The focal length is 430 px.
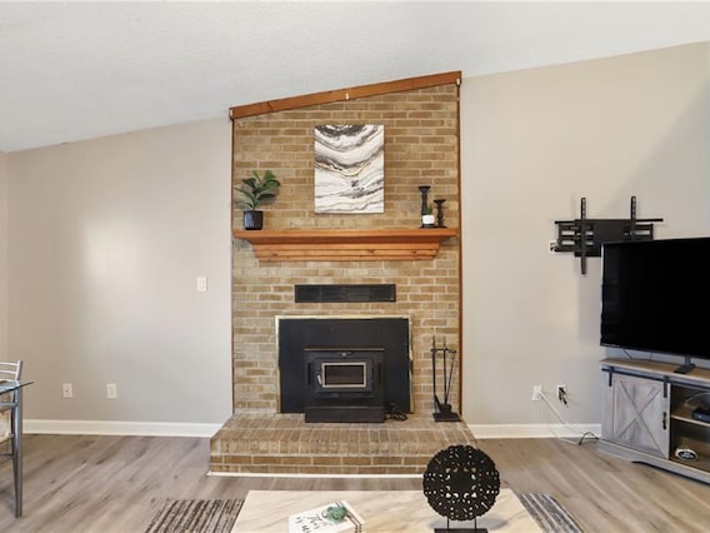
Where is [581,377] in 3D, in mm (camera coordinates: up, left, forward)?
(-878, -1801, 3429)

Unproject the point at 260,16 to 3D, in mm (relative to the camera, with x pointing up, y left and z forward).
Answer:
(1333, 505, 2282)

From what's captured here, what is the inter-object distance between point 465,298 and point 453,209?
714mm

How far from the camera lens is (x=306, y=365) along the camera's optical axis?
3.23 m

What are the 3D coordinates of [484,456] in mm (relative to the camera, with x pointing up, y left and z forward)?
(-721, -492, 1639)

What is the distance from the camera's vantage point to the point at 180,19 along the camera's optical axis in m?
2.20

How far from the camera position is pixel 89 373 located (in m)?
3.45

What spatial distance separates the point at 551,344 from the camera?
3.43m

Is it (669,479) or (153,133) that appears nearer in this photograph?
(669,479)

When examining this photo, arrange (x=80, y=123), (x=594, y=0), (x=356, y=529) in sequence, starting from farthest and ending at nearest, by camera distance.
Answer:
(x=80, y=123), (x=594, y=0), (x=356, y=529)

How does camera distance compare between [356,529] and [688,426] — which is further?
[688,426]

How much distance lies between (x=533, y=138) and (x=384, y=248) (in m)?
1.48

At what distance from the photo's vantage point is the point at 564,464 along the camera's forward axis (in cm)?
294

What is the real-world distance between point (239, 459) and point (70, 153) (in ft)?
9.06

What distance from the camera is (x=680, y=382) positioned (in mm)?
2750

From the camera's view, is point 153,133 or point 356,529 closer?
point 356,529

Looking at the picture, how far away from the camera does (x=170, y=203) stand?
3.44 m

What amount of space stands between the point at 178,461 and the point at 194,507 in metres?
0.69

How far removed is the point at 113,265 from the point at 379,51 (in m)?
2.63

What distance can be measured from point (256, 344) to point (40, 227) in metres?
2.01

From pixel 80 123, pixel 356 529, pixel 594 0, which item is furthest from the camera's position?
pixel 80 123

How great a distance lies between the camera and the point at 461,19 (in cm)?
262

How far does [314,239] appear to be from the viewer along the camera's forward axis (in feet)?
10.7
